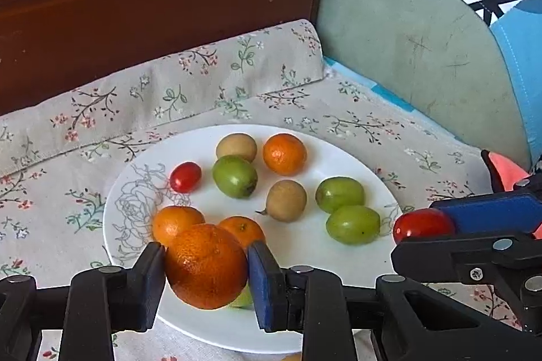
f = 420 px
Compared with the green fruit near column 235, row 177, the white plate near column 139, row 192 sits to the left in the photo.
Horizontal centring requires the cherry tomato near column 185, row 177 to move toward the right.
